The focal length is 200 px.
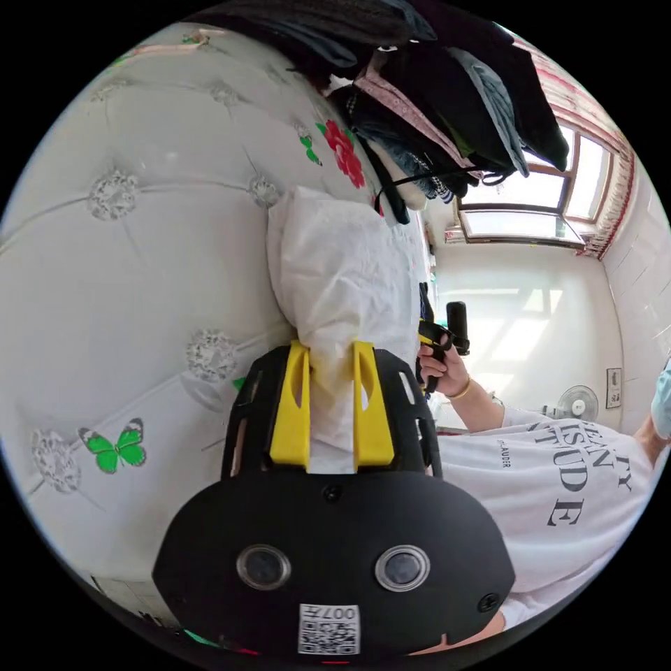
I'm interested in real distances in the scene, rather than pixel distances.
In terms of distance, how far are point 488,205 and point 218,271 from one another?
12.736 feet

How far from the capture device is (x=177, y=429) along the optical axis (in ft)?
0.369

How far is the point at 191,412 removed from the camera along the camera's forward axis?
0.126 m

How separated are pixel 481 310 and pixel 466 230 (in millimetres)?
1242

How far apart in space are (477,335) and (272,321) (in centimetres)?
319.8

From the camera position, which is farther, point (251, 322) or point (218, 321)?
point (251, 322)

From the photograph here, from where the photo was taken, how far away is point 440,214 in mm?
2394

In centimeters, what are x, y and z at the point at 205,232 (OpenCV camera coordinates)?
(-11.5, -9.5, 13.3)

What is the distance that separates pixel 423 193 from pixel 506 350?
2.788 metres

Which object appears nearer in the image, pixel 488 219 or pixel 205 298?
pixel 205 298

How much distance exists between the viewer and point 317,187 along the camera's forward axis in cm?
27.2

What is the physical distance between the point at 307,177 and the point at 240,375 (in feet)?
0.995

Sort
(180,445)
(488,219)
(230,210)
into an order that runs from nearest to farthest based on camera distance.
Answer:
(180,445) < (230,210) < (488,219)

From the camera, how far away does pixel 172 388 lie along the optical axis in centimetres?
11.4

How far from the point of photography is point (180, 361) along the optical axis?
0.122 m

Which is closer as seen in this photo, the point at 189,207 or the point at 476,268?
the point at 189,207

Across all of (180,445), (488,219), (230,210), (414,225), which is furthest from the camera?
(488,219)

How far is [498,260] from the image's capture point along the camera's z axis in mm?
2438

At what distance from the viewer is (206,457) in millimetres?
128

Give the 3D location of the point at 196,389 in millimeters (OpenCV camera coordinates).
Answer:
(-115, 39, 132)

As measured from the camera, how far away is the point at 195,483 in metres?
0.112

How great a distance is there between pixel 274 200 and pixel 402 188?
68.9 centimetres

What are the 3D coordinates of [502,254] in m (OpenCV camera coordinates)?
(2.741, -1.455, 2.397)
